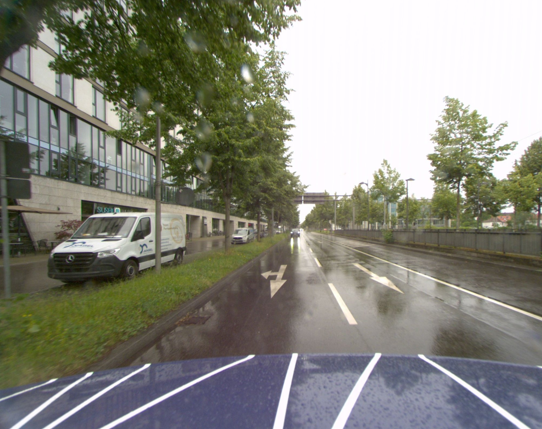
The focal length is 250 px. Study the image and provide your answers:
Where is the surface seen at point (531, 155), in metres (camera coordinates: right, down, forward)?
(33.11, -7.55, 28.37)

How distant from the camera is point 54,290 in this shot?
7563 millimetres

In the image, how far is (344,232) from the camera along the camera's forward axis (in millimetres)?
40127

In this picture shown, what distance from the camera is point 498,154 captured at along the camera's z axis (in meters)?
10.3

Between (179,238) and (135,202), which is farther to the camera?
(135,202)

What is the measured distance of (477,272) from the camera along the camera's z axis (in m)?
9.39

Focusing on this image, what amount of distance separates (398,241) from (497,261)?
9.71 m

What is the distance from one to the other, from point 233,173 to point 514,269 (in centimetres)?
1236

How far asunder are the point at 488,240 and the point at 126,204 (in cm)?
2791

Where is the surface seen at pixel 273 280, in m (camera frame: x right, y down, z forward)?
(0.12, 2.19, 8.11)

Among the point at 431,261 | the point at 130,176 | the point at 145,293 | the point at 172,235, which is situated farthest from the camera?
the point at 130,176

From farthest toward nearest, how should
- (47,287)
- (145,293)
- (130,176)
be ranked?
(130,176)
(47,287)
(145,293)

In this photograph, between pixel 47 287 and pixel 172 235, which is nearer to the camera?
pixel 47 287

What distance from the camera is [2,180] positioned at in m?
15.6

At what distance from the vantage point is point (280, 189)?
21.9 meters

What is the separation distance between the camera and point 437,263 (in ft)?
40.8

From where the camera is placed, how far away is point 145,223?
949 centimetres

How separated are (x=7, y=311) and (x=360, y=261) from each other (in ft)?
34.6

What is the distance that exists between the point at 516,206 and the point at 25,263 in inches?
1371

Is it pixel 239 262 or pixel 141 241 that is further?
pixel 239 262

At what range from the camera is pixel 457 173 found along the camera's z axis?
10705 millimetres

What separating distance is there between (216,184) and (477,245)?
41.5 feet

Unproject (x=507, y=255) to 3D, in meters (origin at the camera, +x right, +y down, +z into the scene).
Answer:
(8.98, 1.55, 8.36)
